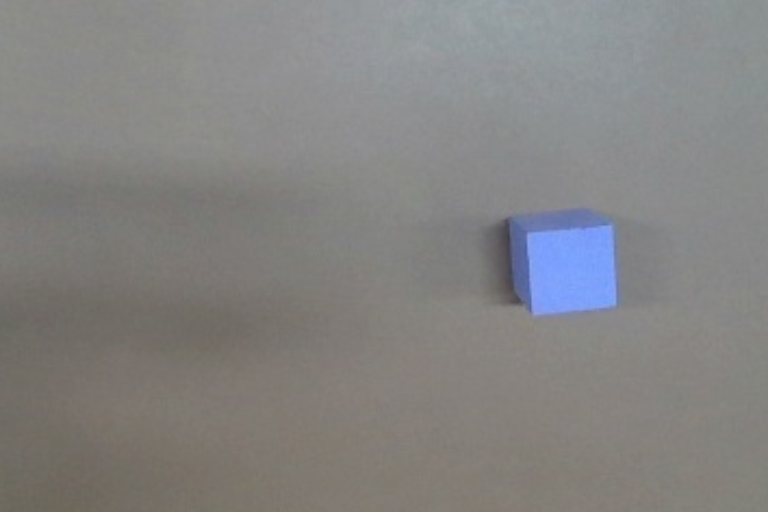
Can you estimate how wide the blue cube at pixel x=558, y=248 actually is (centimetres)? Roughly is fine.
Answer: 7 centimeters
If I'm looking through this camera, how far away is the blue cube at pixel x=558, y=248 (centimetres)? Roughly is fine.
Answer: 57 centimeters
